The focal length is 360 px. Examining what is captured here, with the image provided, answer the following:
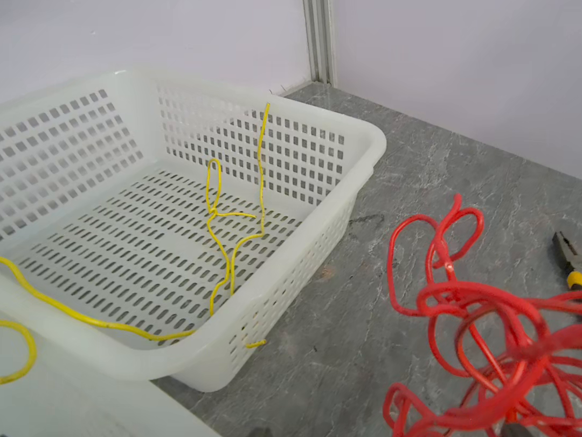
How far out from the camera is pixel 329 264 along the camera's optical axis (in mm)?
361

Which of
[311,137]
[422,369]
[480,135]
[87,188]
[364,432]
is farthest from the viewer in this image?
[480,135]

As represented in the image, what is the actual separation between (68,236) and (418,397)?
14.79 inches

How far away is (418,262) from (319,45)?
0.484 meters

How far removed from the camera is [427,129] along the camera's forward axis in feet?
1.702

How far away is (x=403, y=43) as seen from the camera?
1.873 ft

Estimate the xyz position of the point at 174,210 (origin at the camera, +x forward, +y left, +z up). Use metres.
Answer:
(0.444, 0.119, 0.007)

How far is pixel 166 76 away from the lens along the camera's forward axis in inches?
18.28

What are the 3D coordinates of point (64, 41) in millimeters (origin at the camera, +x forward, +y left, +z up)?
(479, 233, 177)

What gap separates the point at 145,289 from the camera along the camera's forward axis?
0.361 metres

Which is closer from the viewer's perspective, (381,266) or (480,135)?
(381,266)

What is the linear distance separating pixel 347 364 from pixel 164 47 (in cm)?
45.9

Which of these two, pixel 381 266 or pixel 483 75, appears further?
pixel 483 75

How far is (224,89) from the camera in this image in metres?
0.419

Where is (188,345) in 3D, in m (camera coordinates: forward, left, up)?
(0.189, 0.046, -0.057)

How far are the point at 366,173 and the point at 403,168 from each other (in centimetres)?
19.9

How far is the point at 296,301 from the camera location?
0.335m

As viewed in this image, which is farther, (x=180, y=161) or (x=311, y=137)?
(x=180, y=161)

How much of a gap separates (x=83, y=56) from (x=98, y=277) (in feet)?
0.835

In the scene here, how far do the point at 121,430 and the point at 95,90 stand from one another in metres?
0.378

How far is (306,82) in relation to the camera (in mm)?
728

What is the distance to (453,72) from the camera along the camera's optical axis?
0.527m

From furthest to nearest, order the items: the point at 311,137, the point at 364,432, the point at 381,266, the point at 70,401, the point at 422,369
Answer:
the point at 311,137, the point at 381,266, the point at 422,369, the point at 364,432, the point at 70,401
